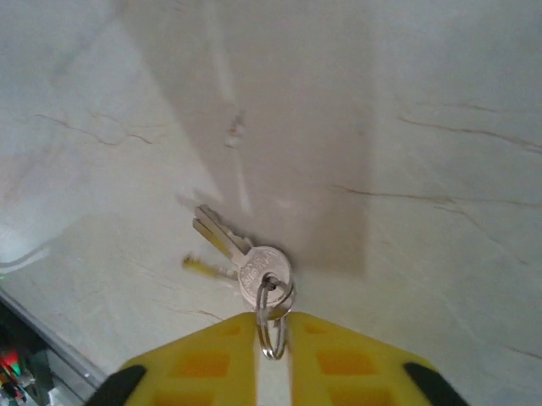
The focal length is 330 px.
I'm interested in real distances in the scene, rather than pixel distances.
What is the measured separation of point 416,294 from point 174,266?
8.6 centimetres

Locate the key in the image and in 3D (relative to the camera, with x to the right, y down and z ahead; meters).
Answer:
(246, 266), at (-0.006, 0.019, 0.102)

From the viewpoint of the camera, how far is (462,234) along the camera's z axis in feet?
0.23

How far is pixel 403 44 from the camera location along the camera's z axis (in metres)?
0.07

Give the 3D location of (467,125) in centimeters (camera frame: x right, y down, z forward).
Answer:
(3.9, -1.5, 6.4)

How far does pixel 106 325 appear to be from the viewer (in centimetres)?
17.7

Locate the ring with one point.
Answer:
[271, 326]

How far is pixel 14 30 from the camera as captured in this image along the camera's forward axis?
13.8 centimetres

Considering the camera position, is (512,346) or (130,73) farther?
(130,73)

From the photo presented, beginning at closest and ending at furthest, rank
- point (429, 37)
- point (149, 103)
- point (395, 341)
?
point (429, 37) → point (395, 341) → point (149, 103)

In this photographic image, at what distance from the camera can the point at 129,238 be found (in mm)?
139

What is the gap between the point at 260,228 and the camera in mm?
100

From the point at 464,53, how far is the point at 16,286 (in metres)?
0.29

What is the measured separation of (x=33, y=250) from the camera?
0.660 ft

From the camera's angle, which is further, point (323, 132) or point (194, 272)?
point (194, 272)

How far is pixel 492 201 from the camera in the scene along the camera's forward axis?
0.215 ft

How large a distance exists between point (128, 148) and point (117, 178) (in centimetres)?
1.6

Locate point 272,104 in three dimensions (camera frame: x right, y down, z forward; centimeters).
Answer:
(0.1, -2.6, 8.5)

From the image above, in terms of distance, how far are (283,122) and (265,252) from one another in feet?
0.12
